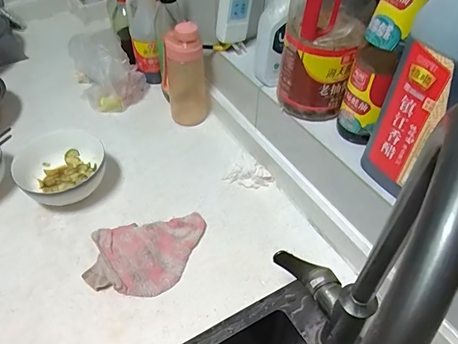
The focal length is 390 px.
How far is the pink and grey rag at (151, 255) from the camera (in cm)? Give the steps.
Edge pixels: (82, 277), (204, 221)
True size ≈ 20.5 cm
Size in pixels = √((204 - 82)² + (277 - 221)²) = 134 px
Distance = focal length · true size / size in pixels = 390 · 20.5 / 134 = 59.7 cm
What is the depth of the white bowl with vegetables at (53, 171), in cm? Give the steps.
Edge pixels: (11, 168), (104, 168)
True size ≈ 16.2 cm
Size in pixels = 104 - 11 = 93 px
Distance = focal length · true size / size in pixels = 390 · 16.2 / 93 = 67.9 cm
